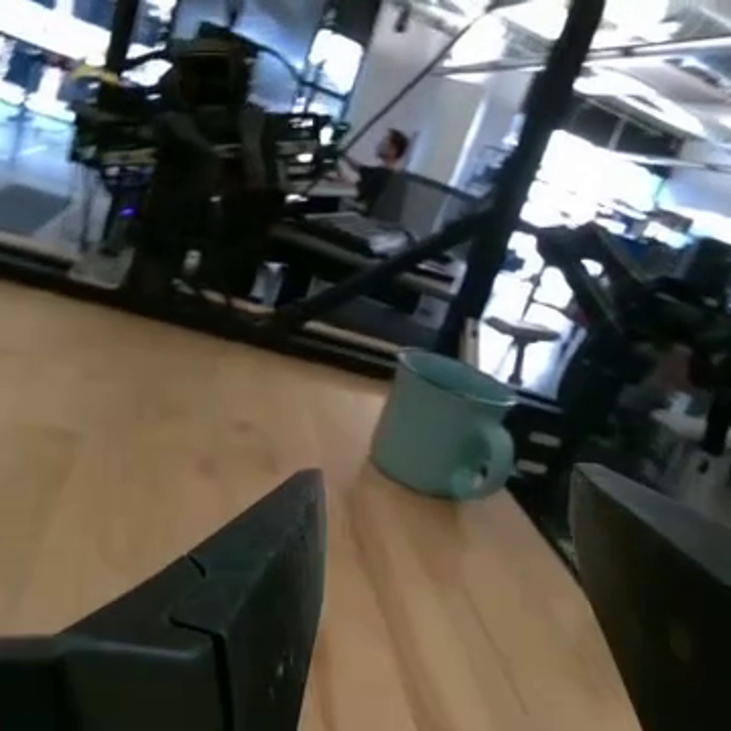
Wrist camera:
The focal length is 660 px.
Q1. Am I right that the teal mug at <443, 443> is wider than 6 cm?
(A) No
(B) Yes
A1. B

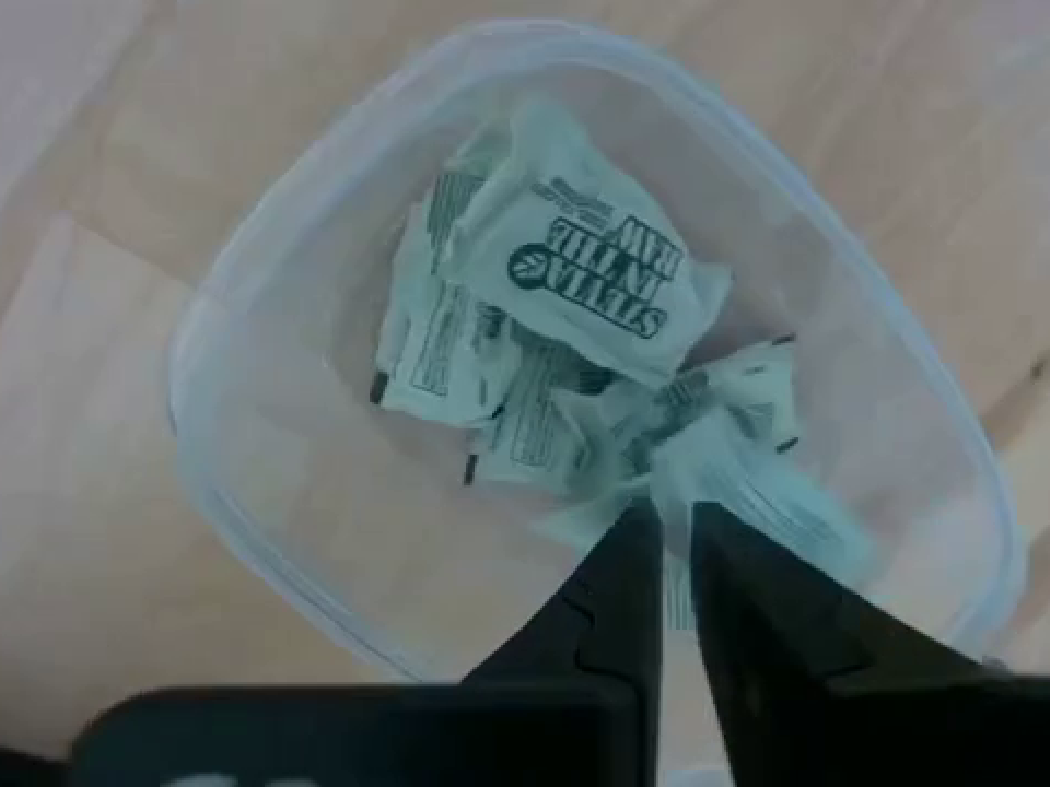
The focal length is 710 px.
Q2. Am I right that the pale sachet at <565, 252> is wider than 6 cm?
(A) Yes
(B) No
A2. B

